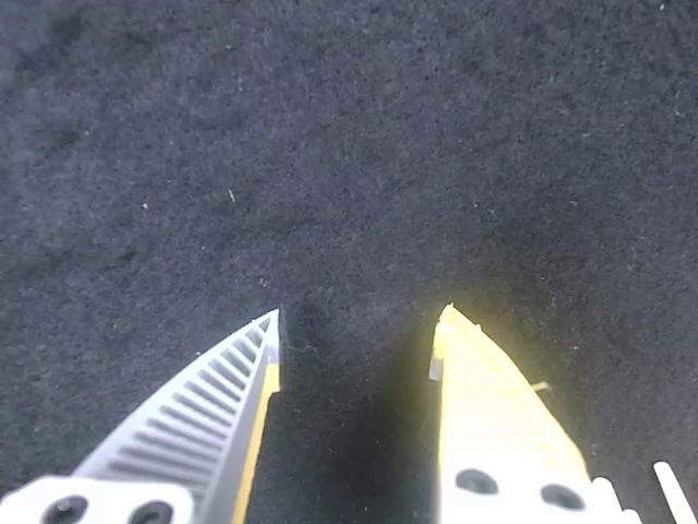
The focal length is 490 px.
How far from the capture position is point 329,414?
0.140 meters

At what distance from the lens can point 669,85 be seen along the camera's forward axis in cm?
14.5

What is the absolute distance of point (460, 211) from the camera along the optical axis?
0.139 metres

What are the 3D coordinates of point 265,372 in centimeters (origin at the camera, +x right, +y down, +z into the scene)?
(-1.5, 2.5, 10.5)

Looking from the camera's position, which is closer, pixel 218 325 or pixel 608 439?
pixel 218 325

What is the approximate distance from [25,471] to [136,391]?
0.116 ft

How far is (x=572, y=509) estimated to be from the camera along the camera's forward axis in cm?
7.1

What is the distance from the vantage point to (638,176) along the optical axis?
0.147 metres

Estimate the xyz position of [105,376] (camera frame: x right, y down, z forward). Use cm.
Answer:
(-6.1, 3.1, 13.0)

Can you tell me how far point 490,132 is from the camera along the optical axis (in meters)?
0.138

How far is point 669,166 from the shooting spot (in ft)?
0.486

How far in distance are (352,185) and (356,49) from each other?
35 mm

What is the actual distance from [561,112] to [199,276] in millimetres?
110

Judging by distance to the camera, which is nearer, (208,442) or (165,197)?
(208,442)

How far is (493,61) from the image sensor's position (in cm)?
13.6

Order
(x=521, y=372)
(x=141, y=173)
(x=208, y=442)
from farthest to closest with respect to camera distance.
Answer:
(x=521, y=372) > (x=141, y=173) > (x=208, y=442)

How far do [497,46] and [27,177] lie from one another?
12.6 cm

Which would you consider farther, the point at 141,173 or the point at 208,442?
the point at 141,173

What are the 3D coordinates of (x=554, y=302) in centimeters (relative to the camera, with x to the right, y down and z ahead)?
(6.4, 1.4, 14.7)

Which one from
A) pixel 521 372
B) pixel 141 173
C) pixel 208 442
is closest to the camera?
pixel 208 442

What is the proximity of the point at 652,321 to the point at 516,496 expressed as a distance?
4.34 inches

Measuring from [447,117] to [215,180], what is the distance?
65 millimetres

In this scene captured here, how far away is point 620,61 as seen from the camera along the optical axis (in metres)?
0.142
